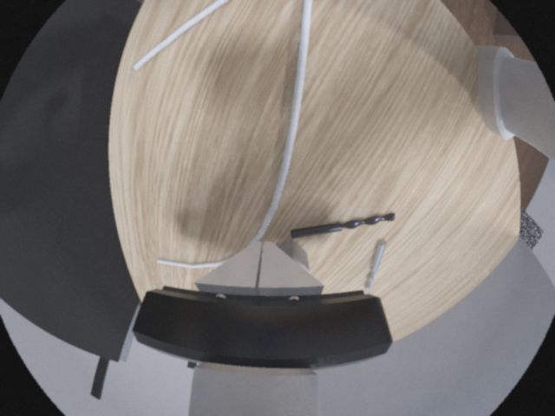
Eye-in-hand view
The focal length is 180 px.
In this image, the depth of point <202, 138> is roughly 0.10 meters.
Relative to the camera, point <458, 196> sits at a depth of 0.12 meters.
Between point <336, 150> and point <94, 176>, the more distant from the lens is point <94, 176>.
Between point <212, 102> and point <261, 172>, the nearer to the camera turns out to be point <212, 102>.
